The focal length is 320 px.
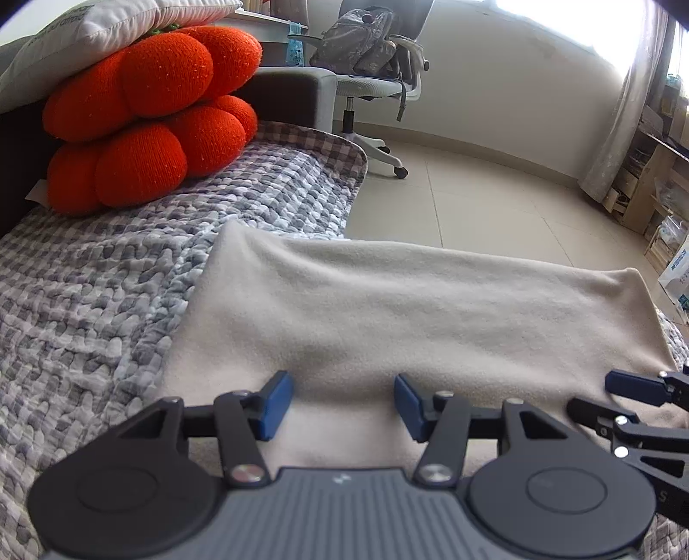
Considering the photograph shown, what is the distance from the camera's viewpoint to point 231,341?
0.542 ft

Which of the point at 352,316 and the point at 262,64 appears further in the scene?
the point at 262,64

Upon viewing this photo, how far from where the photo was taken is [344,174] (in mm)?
562

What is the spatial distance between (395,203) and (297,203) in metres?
0.898

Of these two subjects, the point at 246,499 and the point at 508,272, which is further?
the point at 508,272

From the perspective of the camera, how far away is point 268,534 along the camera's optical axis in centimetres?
4.6

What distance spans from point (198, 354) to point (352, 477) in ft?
0.384

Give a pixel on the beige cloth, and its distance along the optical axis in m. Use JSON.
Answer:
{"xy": [387, 310], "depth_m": 0.199}

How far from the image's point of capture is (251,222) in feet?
1.131

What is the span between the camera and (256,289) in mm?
190

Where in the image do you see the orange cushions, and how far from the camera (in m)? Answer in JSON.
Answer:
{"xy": [146, 120], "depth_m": 0.325}

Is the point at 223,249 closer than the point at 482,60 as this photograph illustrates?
Yes

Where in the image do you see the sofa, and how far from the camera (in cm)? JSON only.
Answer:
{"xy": [296, 92], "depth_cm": 50.3}

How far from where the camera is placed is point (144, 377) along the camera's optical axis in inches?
6.82

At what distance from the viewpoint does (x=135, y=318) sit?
224 millimetres

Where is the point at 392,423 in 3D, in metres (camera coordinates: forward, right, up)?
(0.150, 0.026, -0.059)

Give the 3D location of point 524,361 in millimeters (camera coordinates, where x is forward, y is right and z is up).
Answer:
(181, 118, -37)

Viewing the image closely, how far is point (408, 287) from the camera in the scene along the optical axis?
0.216 metres

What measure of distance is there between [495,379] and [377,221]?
3.341 ft

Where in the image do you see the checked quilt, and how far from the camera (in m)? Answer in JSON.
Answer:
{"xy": [86, 293], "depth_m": 0.240}

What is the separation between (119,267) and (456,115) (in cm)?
210.5
